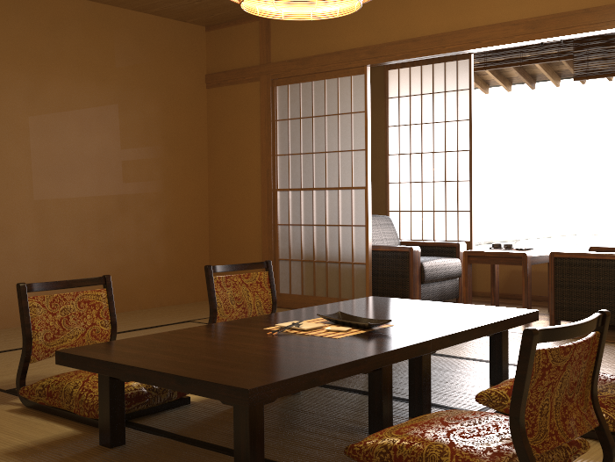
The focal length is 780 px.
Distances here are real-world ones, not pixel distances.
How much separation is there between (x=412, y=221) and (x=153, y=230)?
6.42 m

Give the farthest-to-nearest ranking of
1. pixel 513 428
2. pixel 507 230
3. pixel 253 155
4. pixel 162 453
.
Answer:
pixel 507 230
pixel 253 155
pixel 162 453
pixel 513 428

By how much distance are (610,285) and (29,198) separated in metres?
4.18

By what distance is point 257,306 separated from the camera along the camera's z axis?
4579mm

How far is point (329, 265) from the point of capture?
9362 millimetres

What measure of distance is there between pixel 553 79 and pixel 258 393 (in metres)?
6.98

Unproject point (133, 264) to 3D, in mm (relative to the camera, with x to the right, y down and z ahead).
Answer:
(-1451, 282, 6546)

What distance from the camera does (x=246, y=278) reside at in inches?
179

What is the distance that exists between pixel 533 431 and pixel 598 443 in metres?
0.82

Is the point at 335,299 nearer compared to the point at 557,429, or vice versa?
the point at 557,429

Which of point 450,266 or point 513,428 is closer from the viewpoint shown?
point 513,428

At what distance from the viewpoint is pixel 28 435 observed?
10.0 ft

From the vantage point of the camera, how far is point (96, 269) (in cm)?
627

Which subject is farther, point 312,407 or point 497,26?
point 497,26

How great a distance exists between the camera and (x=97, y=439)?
297 cm

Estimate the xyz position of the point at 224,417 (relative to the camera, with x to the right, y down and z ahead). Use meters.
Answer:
(-0.35, 0.77, 3.25)

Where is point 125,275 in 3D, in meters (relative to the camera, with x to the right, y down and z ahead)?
(-1.50, 0.37, 6.49)

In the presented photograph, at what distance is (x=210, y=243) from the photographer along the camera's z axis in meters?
7.16

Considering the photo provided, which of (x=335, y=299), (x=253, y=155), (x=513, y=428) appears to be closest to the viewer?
(x=513, y=428)

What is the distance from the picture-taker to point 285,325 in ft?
10.9

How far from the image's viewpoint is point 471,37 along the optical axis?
17.5 ft

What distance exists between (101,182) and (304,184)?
13.8 ft

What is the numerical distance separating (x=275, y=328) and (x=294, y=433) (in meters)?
0.47
